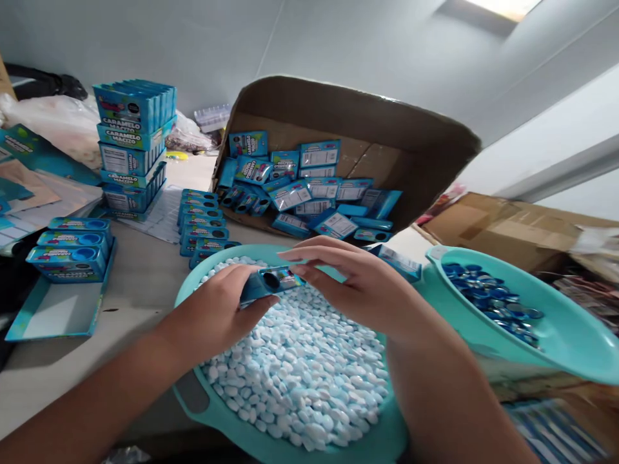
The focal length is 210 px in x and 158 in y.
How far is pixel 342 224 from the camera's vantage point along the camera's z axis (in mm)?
584

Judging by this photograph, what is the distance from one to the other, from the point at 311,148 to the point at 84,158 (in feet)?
1.798

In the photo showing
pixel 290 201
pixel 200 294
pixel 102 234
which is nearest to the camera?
pixel 200 294

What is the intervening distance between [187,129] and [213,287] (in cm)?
77.1

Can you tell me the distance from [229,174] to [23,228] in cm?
40.2

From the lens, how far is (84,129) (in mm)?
312

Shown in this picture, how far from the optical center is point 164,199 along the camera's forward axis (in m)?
0.487

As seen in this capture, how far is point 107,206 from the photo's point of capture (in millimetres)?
309

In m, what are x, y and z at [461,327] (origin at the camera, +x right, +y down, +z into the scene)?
(0.258, 0.239, 0.542)

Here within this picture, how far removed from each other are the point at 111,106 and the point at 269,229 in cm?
44.0

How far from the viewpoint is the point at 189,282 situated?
23.2 cm

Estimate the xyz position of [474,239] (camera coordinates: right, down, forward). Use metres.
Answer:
(0.761, 0.050, 1.506)

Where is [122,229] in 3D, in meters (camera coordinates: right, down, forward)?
(-0.384, -0.009, 0.332)

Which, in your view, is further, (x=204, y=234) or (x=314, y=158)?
(x=314, y=158)

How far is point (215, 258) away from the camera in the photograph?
28.6cm

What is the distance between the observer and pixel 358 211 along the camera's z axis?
662 millimetres

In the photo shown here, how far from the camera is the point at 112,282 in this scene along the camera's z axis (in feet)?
0.843

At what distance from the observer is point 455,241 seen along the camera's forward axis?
1572mm

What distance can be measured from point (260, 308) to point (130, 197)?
36.1cm

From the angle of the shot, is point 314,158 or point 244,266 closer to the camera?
point 244,266

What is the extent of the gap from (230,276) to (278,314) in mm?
156

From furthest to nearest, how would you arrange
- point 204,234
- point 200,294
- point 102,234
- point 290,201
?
point 290,201 > point 204,234 > point 102,234 > point 200,294
